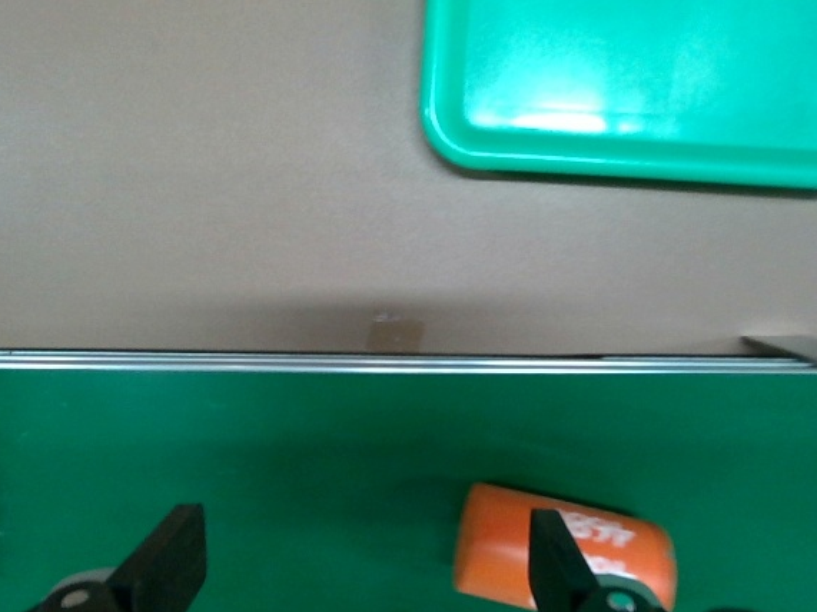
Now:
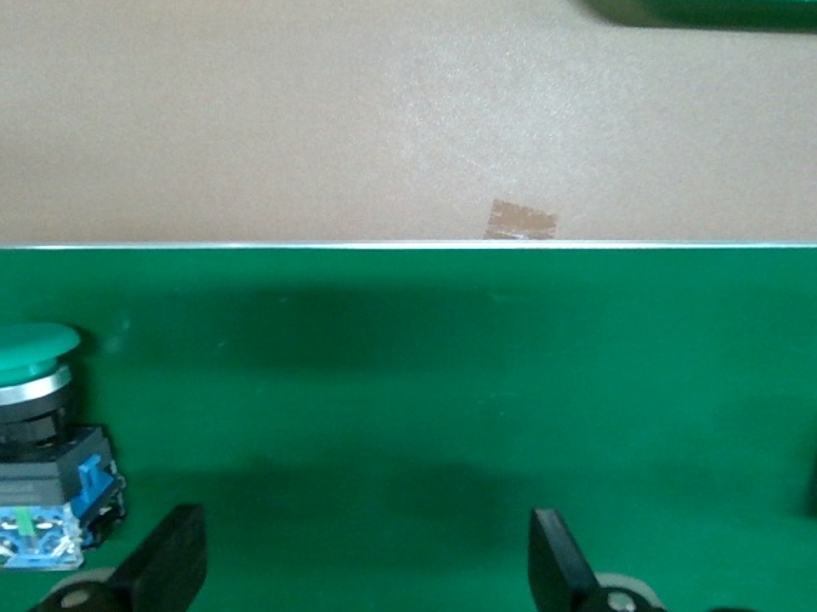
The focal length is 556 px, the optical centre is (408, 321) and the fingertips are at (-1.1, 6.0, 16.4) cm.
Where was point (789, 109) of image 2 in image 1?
[594, 245]
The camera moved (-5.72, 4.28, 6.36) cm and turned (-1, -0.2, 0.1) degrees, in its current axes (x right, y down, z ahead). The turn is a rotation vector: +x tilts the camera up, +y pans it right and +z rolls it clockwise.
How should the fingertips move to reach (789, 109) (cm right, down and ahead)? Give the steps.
Match in image 1: (594, 245)
Lens distortion: small
Without the rotation = (594, 245) rotated by (1, 0.2, -0.1) degrees = (596, 235)
Parallax in x = 596 − 789 = -193 px
Pixels from centre = 596 − 408 = 188 px
Depth = (focal length × move right − pixels from centre × move ahead) / parallax = (556 × (-5.72) − 188 × 6.36) / (-193) = (-3180.32 − 1195.68) / (-193) = -4376 / (-193) = 22.7 cm
Right of the camera ≈ 15.7 cm
Down from the camera ≈ -8.8 cm
Offset = (right, down, depth) − fingertips = (15.7, -8.8, 22.7) − (-1.1, 6.0, 16.4) = (16.8, -14.8, 6.3) cm
Is that point where the fingertips would close? no
